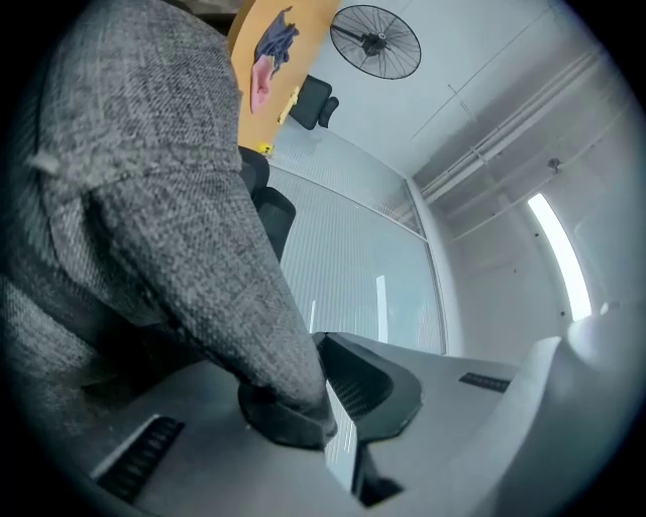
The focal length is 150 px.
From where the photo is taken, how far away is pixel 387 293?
89.3cm

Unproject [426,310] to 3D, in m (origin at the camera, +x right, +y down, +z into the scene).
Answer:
(0.803, 0.408, 1.023)

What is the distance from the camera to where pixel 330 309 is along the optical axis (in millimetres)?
695

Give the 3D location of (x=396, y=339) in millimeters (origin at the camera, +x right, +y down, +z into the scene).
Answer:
(432, 486, 794)

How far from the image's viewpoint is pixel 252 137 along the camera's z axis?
477 millimetres

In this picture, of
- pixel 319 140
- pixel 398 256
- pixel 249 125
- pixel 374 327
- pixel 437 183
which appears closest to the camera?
pixel 249 125

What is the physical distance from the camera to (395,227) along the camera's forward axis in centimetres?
120.8

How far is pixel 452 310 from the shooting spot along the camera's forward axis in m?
1.18

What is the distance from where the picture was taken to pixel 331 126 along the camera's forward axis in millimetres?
1416

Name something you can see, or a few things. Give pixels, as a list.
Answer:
- grey woven bag [152,203]

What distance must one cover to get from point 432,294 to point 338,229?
1009mm

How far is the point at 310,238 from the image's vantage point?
2.590 feet

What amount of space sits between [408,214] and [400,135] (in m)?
1.08

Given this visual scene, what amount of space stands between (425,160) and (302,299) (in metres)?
2.50

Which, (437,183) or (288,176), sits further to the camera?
(437,183)

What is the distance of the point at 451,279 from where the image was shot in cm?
138.7

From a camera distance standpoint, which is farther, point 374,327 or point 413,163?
point 413,163

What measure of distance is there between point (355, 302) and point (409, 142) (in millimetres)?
2131
